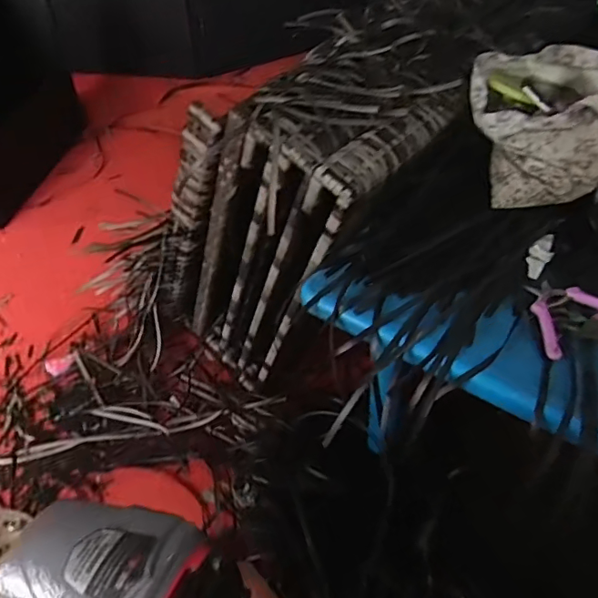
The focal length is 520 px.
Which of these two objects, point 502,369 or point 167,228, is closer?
point 502,369

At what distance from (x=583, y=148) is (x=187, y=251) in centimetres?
73.7

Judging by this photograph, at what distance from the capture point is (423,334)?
0.663 metres

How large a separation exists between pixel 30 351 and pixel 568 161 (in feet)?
4.126

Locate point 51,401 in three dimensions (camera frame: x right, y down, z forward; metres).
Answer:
(-0.561, 0.234, 1.212)

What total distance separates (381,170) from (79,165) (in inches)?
63.27

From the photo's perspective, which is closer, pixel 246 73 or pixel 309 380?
pixel 309 380

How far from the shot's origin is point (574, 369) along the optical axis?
60.5 centimetres

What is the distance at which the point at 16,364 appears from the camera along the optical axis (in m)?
1.301

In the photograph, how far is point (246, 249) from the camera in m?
0.938

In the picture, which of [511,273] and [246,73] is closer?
[511,273]

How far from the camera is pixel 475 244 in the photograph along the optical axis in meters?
0.719

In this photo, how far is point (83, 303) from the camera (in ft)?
4.775

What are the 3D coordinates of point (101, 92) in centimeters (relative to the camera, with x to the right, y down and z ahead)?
(-80.5, -84.6, 217.1)

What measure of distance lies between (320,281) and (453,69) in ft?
1.674

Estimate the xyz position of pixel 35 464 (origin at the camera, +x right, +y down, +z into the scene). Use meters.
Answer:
(-0.546, 0.345, 1.112)

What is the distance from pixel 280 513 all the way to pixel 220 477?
16.9 centimetres

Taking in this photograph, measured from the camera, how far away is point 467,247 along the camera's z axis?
2.355ft

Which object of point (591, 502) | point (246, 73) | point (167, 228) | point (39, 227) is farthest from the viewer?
point (246, 73)

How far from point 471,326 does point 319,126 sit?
34.3 cm

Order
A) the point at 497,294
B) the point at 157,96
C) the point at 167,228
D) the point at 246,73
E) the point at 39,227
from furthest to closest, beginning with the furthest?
the point at 246,73 > the point at 157,96 > the point at 39,227 > the point at 167,228 > the point at 497,294

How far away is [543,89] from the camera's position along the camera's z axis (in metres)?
0.830

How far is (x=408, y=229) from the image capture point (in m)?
0.826
